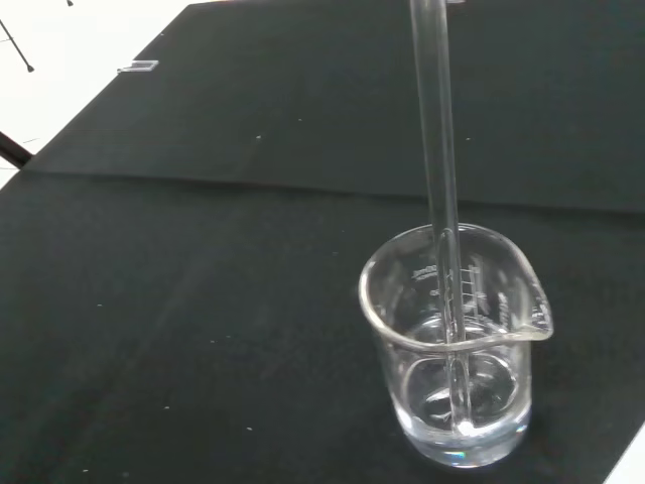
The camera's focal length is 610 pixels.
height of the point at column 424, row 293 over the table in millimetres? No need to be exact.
Roughly 60 mm.
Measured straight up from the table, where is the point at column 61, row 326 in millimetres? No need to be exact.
Roughly 0 mm.
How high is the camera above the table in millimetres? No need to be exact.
Roughly 284 mm.
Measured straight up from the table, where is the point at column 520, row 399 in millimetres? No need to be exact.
Roughly 19 mm.
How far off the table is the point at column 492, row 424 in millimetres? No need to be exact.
Roughly 19 mm.
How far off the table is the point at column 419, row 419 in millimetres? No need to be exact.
Roughly 18 mm.
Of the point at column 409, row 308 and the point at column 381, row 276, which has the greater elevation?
The point at column 381, row 276.
